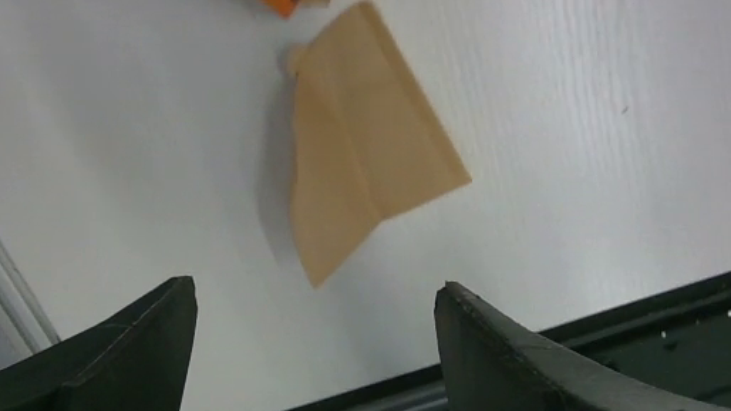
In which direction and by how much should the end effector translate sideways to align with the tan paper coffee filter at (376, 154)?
right 3.6cm

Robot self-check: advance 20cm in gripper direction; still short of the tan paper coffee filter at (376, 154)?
no

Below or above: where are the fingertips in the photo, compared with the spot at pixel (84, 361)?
above

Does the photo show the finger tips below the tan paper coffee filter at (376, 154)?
yes

